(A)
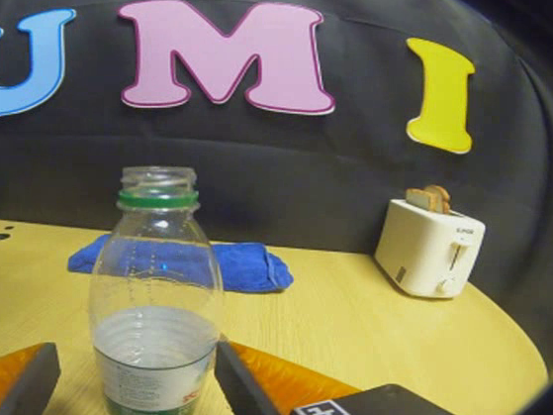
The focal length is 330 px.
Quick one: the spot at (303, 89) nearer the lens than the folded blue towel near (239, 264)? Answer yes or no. No.
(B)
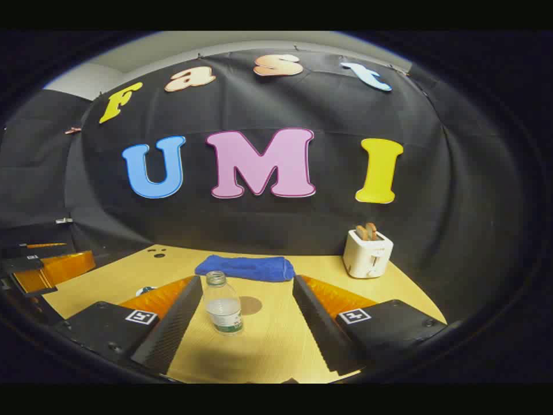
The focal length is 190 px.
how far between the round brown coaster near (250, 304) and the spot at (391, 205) 71.3 centimeters.
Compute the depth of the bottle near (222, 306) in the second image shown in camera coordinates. 29.5 centimeters.
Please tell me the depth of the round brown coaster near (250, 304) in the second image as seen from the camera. 47.2 centimeters.
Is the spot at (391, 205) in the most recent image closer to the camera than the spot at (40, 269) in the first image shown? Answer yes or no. No.
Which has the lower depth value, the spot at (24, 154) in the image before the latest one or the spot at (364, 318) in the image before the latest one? The spot at (364, 318) in the image before the latest one.
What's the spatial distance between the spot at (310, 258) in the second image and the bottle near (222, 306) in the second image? 56.4 centimeters.
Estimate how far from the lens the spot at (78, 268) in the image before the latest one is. 43.9 centimeters.
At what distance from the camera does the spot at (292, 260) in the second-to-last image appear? 65.2 centimeters.
